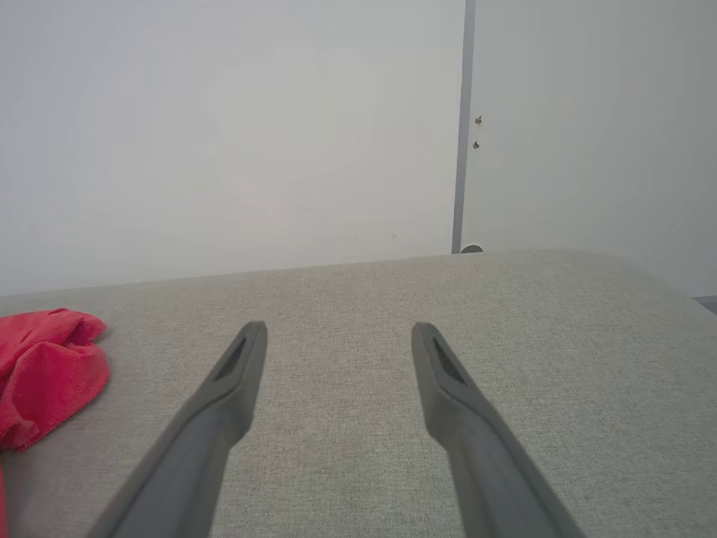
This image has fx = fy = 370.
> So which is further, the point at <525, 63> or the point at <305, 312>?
the point at <525, 63>
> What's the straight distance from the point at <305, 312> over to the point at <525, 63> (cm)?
53.0 cm
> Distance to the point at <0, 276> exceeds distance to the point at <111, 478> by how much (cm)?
39.6 cm
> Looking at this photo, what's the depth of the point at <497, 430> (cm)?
7.3 cm
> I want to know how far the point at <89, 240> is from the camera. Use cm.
58.3 cm
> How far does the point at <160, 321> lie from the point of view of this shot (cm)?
33.6 cm
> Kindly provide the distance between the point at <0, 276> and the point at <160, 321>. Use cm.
51.5 cm
